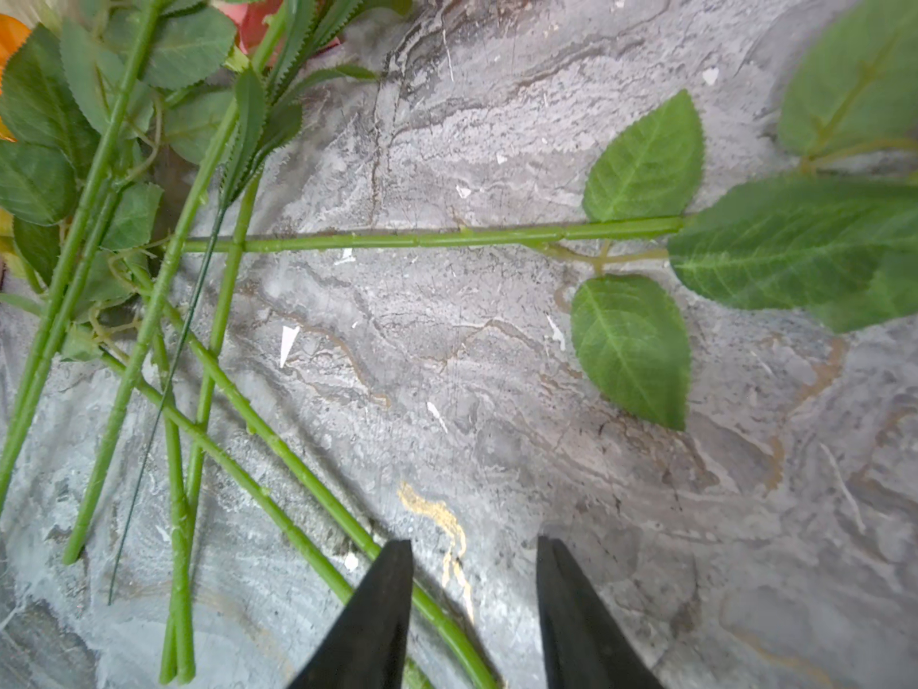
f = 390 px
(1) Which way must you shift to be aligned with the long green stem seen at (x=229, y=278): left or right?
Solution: Easy: left.
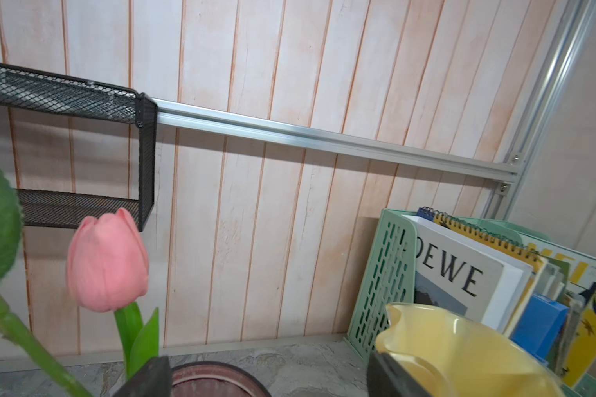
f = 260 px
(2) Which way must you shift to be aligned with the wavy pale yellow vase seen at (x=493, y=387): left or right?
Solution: Easy: right.
